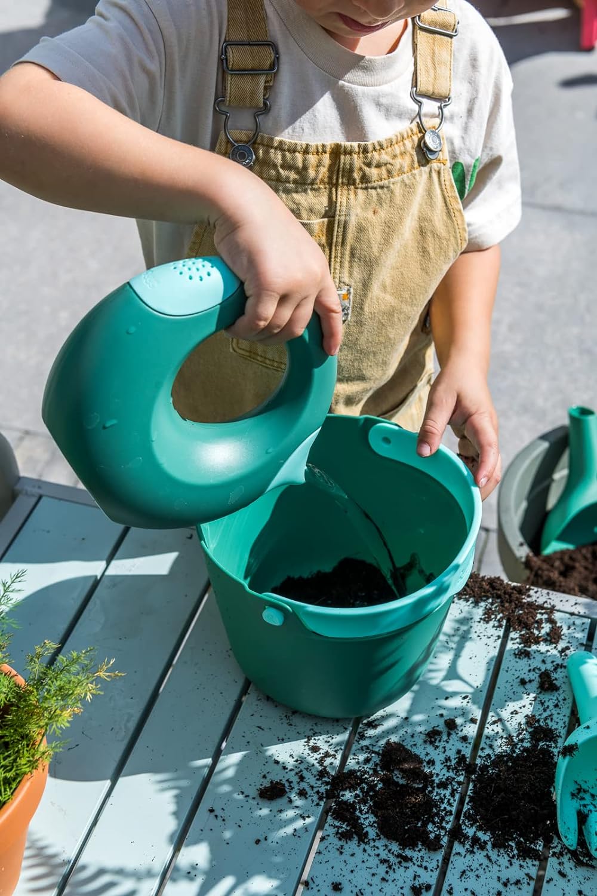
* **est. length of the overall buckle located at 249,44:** 4.5cm
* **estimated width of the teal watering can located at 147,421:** 18.2cm
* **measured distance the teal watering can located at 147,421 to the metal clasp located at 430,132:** 38.1cm
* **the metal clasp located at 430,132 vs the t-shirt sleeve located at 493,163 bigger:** the t-shirt sleeve
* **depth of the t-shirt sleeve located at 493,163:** 127.8cm
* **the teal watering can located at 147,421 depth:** 97.8cm
